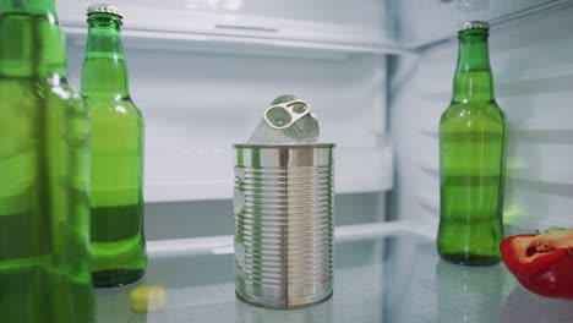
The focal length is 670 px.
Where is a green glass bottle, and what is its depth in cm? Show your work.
Location: (114, 154)
Edge pixels: (104, 5), (121, 284)
Size in pixels = √((121 − 104)² + (284 − 5)²) = 280 px
True size ≈ 22.7 cm
Distance = focal length × true size ÷ size in pixels = 670 × 22.7 ÷ 280 = 54.3 cm
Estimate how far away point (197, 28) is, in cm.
68.1
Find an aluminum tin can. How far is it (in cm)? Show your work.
Location: (284, 224)
Edge pixels: (283, 307), (284, 144)
Size in pixels = √((284 − 283)² + (307 − 144)²) = 163 px
True size ≈ 12.0 cm
Distance = focal length × true size ÷ size in pixels = 670 × 12.0 ÷ 163 = 49.3 cm
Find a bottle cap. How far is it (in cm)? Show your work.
Location: (104, 10)
Edge pixels: (87, 9), (123, 12)
Size in pixels = √((123 − 87)² + (12 − 9)²) = 36 px
True size ≈ 2.8 cm
Distance = focal length × true size ÷ size in pixels = 670 × 2.8 ÷ 36 = 52.1 cm
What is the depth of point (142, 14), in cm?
67.5
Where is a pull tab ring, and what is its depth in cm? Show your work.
Location: (285, 114)
Edge pixels: (265, 120), (309, 105)
Size in pixels = √((309 − 265)² + (120 − 105)²) = 46 px
True size ≈ 3.7 cm
Distance = focal length × true size ÷ size in pixels = 670 × 3.7 ÷ 46 = 53.9 cm
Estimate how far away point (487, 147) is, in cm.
61.8
